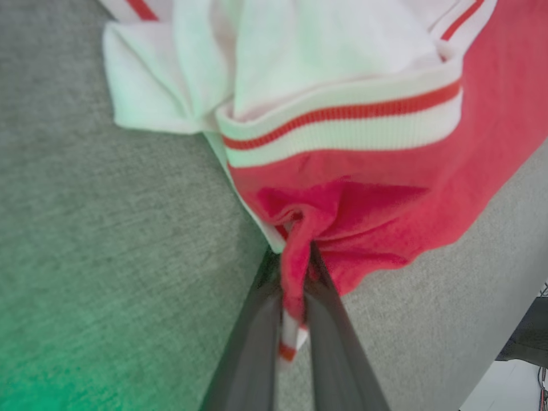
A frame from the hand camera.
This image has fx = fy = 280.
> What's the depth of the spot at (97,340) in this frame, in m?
0.078 meters
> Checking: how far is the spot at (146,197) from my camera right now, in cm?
8.0 centimeters
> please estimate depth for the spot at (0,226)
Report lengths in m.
0.068 meters
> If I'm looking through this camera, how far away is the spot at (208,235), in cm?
8.9 centimeters
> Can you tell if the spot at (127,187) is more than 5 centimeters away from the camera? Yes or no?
yes
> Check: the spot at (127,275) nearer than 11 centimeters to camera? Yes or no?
yes
